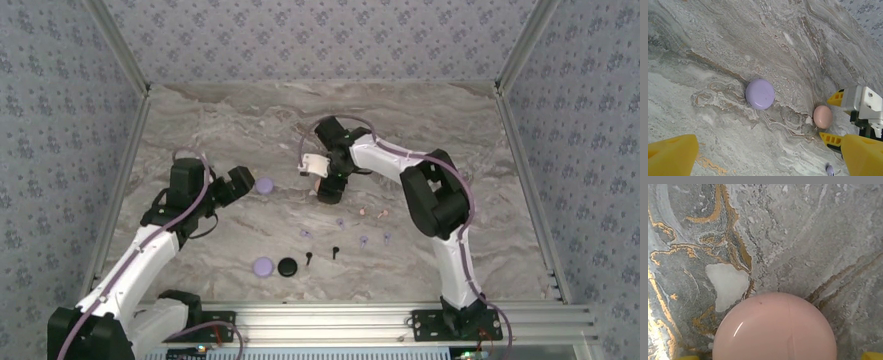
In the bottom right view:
What depth would a depth sensor at the camera report for the surface at (678, 218)?
Approx. 9.0 cm
quick q: the closed round pink charging case at (774, 350) under 20 cm from the cam?
Yes
Tell me if the surface at (795, 240) is nearer to the camera than 5 cm.
No
Tell me how far into the scene the surface at (665, 299) sits, measured from the camera.
Approx. 9.4 cm
Determine the distance from the surface at (795, 240) to the surface at (863, 301).
Approx. 4.1 cm
Less than 3.8 cm from the camera: is that where the surface at (863, 301) is?
No
Give me the depth of the surface at (875, 206).
Approx. 8.9 cm
